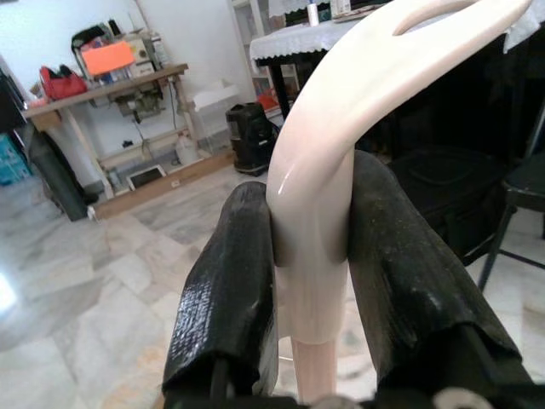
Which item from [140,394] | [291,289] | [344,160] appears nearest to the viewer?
[344,160]

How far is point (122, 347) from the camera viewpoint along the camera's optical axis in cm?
109.4

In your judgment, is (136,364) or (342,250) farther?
(136,364)

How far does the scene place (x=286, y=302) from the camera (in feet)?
0.32

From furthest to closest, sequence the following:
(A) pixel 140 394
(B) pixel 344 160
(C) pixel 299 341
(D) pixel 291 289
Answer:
(A) pixel 140 394 > (C) pixel 299 341 > (D) pixel 291 289 > (B) pixel 344 160

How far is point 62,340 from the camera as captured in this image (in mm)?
1188

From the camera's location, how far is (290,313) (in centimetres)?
10.2

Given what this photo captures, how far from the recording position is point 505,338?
60mm

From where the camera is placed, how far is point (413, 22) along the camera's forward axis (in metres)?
0.07

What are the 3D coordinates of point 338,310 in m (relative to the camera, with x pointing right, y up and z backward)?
(0.020, -0.033, -0.105)

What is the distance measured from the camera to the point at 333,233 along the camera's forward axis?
0.260ft

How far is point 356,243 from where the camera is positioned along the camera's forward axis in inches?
2.92

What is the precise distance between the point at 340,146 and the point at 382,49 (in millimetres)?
20

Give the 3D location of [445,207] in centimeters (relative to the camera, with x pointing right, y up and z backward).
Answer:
(47.2, -1.3, -94.5)

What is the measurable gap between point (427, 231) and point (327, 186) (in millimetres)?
21

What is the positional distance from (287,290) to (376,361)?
3.2 centimetres

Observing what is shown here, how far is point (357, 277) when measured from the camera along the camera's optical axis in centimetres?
7.3

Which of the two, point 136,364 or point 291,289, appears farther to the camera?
point 136,364

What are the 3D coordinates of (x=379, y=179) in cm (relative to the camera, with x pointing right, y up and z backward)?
(2.4, 0.5, -8.0)

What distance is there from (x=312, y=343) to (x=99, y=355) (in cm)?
120.8

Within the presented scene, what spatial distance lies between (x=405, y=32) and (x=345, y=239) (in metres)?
0.05

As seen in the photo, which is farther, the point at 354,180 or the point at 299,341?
the point at 299,341
